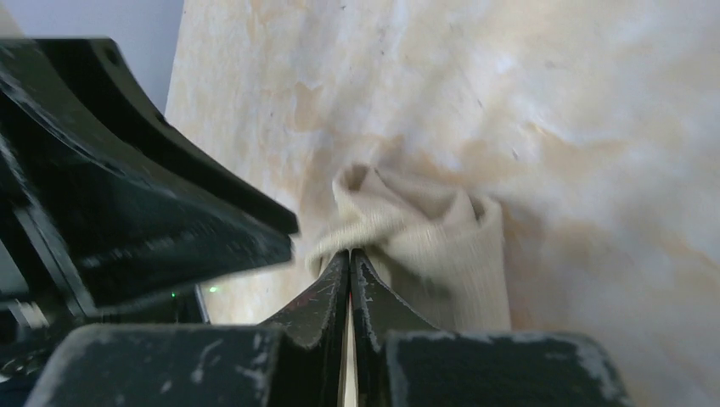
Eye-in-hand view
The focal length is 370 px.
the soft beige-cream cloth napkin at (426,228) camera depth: 12 centimeters.
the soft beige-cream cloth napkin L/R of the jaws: Right.
